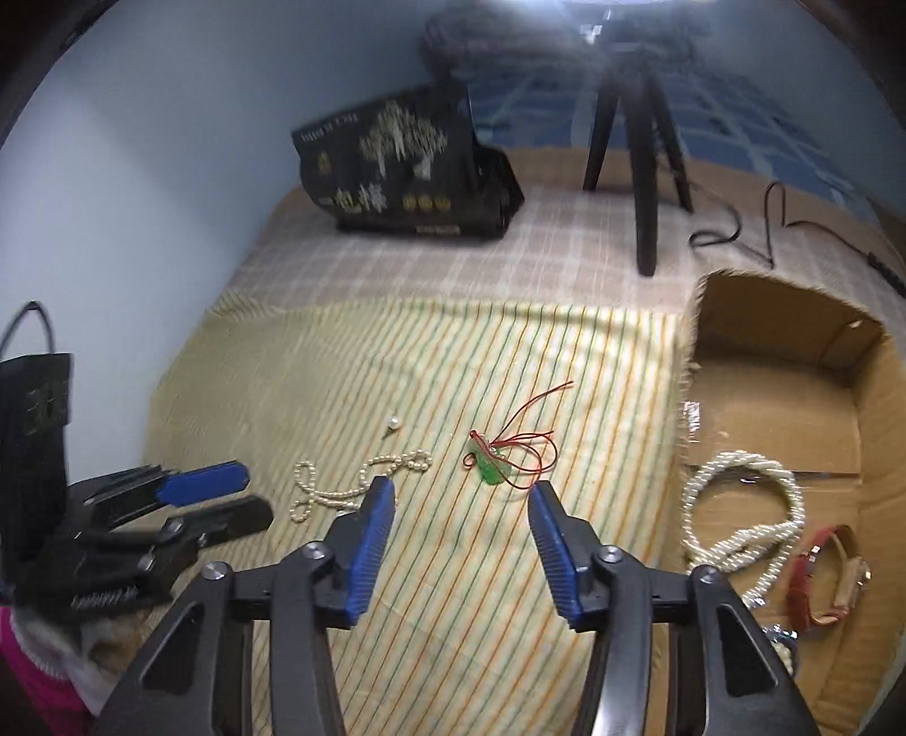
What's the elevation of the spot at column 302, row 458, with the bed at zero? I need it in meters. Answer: 0.000 metres
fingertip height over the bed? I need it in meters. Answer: 0.067 metres
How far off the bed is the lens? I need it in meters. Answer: 0.193 metres
